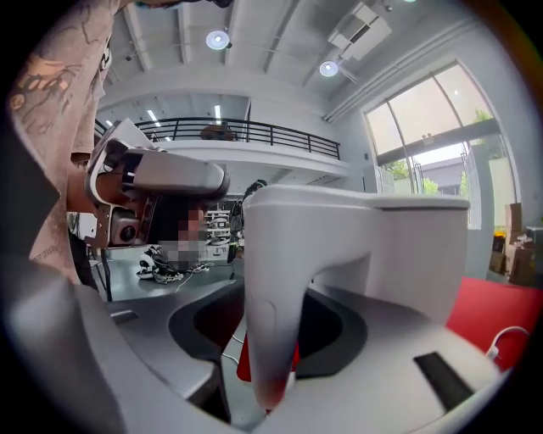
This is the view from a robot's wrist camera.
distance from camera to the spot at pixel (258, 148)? 272 cm
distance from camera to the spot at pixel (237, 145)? 258 cm
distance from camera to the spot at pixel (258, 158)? 279 cm
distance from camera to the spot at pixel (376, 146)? 279 cm
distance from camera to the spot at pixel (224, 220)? 270 cm
